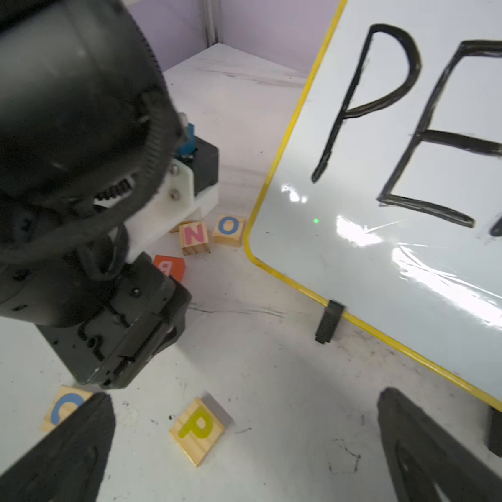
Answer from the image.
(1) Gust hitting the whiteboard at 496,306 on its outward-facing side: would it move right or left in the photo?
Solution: Left
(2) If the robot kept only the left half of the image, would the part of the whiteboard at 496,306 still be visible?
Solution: No
